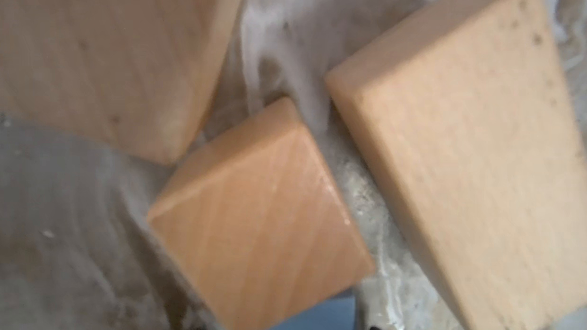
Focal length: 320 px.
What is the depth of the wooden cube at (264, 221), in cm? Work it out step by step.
Physical span ~ 2.8 cm
Edge pixels: (181, 270), (334, 181)
Apparent span = sqrt((334 - 181)**2 + (270 - 181)**2) = 177 px
Depth = focal length * physical span / apparent span = 320 * 2.8 / 177 = 5.1 cm
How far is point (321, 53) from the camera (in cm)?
7.2
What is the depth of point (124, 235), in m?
0.082
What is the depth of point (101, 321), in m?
0.090
